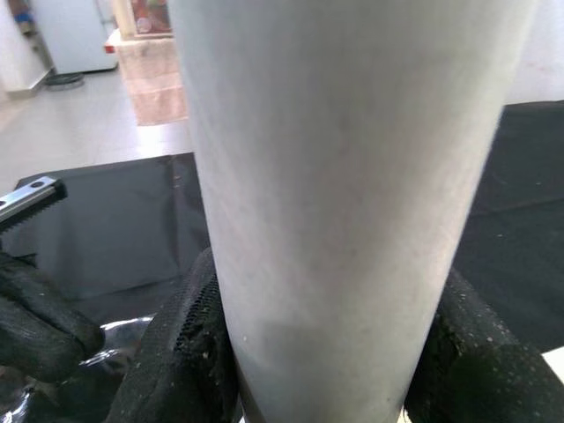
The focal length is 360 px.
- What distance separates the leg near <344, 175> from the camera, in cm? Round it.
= 5
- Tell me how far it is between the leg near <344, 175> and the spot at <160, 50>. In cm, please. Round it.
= 84
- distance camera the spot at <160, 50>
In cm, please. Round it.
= 77
